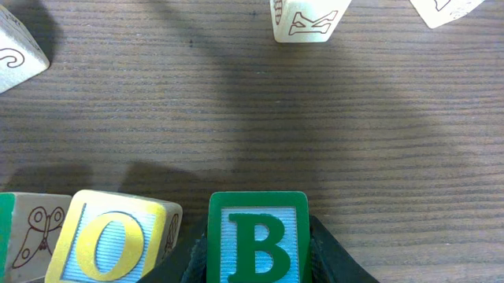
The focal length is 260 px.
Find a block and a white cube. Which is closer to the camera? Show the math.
Block: pixel (257, 219), depth ≈ 7.7 cm
White cube: pixel (24, 59), depth ≈ 10.7 cm
Compare the depths: 7.7 < 10.7
Closer: block
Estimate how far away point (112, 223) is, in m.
0.079
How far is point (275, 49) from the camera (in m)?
0.134
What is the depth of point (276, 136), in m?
0.122
